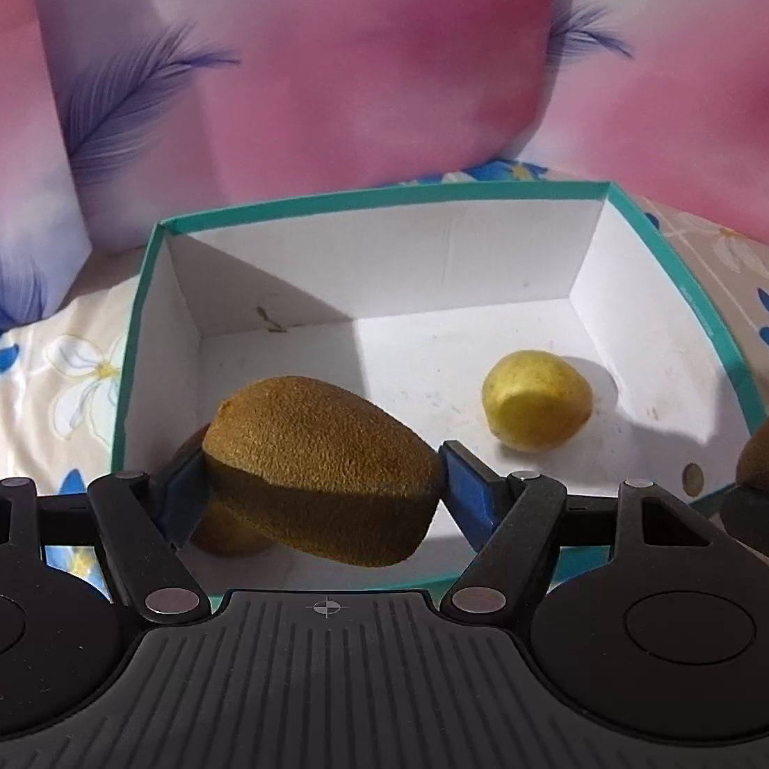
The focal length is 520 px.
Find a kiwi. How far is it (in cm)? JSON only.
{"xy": [324, 478], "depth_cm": 11.6}
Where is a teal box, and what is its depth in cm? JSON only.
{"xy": [734, 352], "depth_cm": 19.7}
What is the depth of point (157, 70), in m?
0.330
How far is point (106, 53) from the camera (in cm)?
30.6
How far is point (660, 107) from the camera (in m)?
0.382
